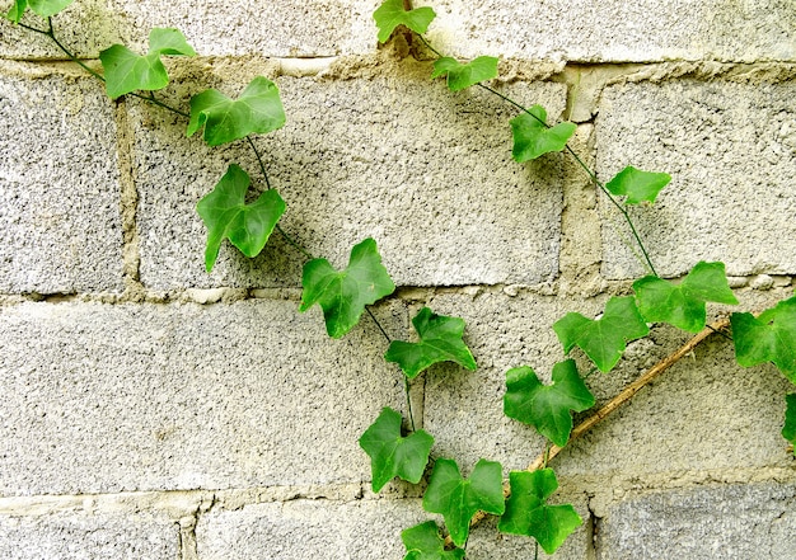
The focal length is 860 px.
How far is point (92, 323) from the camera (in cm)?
82.6
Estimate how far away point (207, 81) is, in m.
0.798
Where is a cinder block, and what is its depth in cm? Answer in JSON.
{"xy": [364, 183], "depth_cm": 81.9}
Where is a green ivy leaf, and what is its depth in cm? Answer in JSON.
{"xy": [238, 216], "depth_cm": 78.2}
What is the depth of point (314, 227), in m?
0.823
